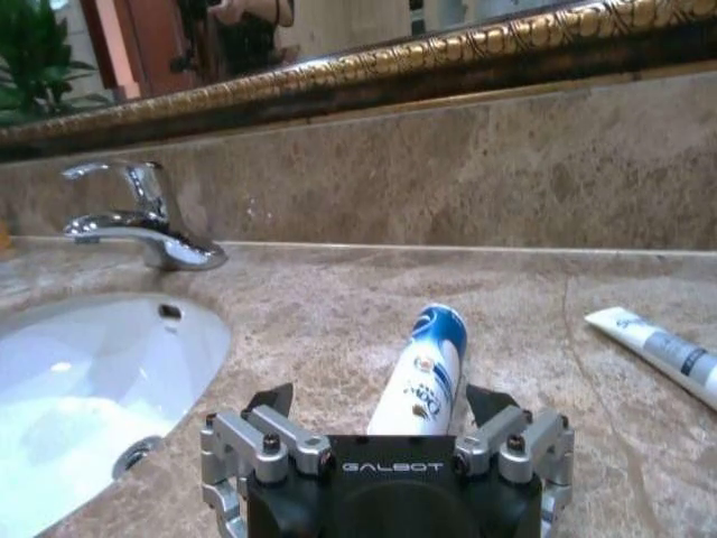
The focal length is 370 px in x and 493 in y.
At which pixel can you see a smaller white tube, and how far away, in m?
(659, 346), 0.231 m

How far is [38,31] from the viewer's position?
0.927 m

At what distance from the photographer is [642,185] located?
1.135 feet

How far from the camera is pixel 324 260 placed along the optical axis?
0.463 meters

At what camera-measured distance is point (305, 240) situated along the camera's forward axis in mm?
519

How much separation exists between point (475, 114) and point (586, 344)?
0.691ft

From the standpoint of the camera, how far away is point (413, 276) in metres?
0.394

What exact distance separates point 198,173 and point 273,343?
0.333 m

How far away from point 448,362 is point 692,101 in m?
0.299

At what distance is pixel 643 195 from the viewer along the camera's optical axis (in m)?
0.348

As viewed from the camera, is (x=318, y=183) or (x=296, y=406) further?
(x=318, y=183)

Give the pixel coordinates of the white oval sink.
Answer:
(80, 359)

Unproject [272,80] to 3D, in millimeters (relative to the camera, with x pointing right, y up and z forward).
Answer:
(-110, 186, 455)

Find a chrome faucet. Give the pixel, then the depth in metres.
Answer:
(147, 224), 0.479 metres

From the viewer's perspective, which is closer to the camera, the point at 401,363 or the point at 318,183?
the point at 401,363

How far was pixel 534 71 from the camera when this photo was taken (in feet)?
1.160

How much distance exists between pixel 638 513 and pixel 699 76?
0.301 metres

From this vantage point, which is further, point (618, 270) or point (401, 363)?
point (618, 270)

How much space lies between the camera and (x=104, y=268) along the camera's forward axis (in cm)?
57.6

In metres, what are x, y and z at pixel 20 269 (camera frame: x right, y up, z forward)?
(-0.596, 0.011, 0.636)
